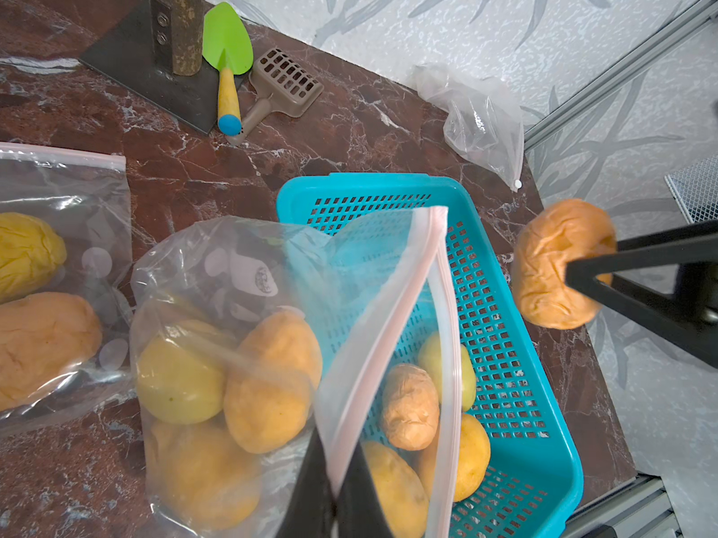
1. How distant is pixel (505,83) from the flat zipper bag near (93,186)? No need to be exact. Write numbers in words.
Seventy-seven centimetres.
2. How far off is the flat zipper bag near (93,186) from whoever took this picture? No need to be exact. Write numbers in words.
Twenty-six centimetres.
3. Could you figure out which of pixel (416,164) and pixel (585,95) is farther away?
Pixel (585,95).
